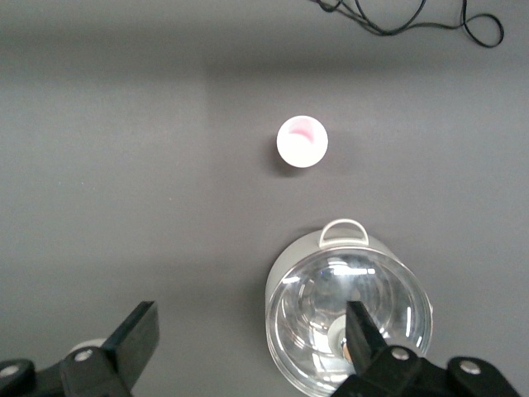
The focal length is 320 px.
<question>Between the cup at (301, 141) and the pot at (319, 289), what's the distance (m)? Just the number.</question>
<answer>0.272</answer>
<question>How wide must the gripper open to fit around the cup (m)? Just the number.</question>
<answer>0.083</answer>
